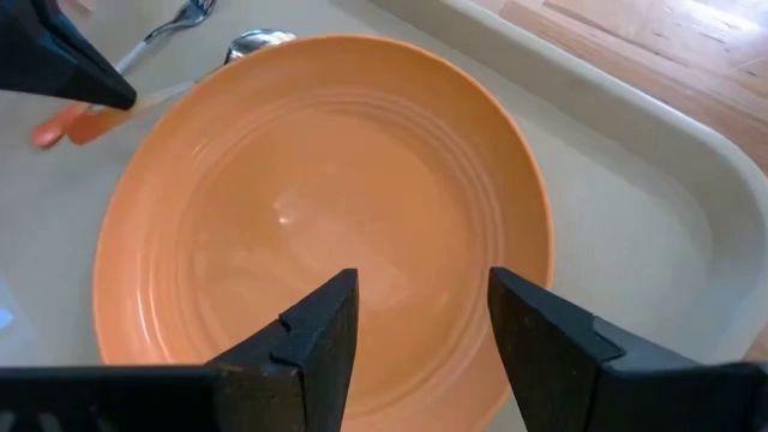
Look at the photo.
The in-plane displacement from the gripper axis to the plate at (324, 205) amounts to 5.3 centimeters left and 2.2 centimeters down.
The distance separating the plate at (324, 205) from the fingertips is 14.4 centimeters.
